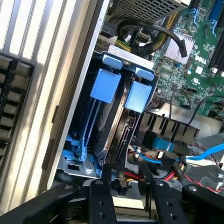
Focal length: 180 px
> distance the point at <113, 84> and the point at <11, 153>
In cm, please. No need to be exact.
24 cm
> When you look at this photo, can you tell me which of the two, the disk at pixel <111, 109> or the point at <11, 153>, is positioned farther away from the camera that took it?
the point at <11, 153>
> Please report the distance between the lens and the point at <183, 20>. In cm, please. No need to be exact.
30 cm
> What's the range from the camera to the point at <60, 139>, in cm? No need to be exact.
15 cm
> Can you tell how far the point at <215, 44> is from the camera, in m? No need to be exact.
0.33 m
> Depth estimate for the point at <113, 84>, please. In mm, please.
158 mm
